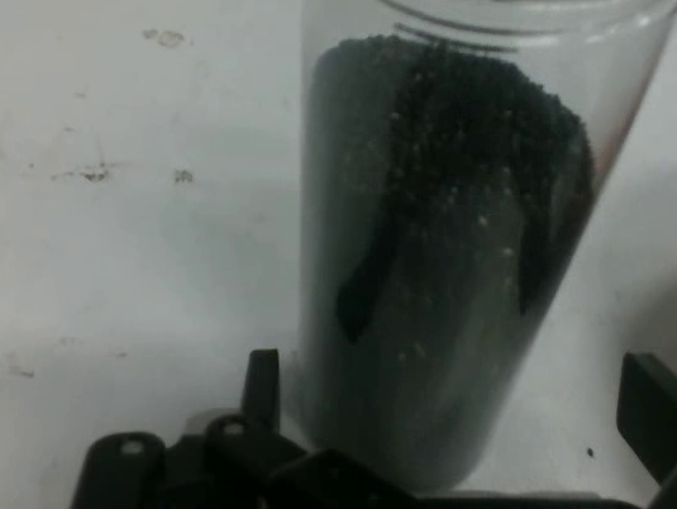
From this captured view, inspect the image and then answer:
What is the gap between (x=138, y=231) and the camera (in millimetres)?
291

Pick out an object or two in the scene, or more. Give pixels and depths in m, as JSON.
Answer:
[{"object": "jar", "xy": [457, 223], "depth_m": 0.146}]

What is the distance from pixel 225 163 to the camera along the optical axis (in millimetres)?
316

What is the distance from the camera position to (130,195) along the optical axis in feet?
0.992

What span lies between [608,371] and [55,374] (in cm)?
18.4

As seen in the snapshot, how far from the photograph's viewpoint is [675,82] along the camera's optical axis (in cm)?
36.5

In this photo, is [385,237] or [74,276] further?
[74,276]

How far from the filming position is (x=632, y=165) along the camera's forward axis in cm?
32.8

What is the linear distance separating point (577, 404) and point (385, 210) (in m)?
0.139

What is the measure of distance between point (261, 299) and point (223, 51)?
5.77 inches

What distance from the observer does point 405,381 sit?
0.606 feet

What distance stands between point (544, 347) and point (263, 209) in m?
0.117

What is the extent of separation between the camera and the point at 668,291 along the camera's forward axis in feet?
0.939

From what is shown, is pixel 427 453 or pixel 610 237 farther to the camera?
pixel 610 237

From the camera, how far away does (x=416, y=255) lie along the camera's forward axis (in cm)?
15.2

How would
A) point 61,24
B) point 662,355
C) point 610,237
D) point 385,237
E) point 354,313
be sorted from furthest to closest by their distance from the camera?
point 61,24
point 610,237
point 662,355
point 354,313
point 385,237

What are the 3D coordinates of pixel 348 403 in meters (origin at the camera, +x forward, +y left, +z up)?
(0.202, -0.003, -0.039)

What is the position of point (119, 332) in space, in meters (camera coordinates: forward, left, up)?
(0.262, 0.075, -0.027)
